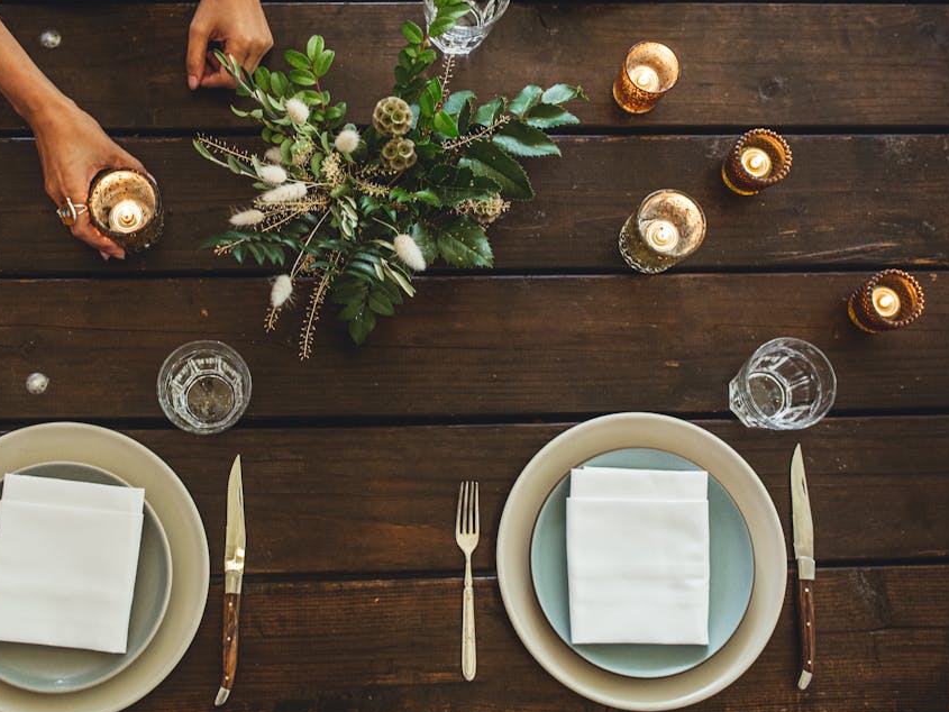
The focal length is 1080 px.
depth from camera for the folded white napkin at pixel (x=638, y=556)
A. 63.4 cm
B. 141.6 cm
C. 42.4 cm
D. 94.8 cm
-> D. 94.8 cm
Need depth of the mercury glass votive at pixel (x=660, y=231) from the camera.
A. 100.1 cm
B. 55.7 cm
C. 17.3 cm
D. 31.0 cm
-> A. 100.1 cm
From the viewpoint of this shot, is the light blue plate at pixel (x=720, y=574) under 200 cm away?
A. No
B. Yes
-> B. Yes
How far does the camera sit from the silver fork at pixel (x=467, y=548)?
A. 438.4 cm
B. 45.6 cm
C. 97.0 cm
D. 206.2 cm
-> C. 97.0 cm
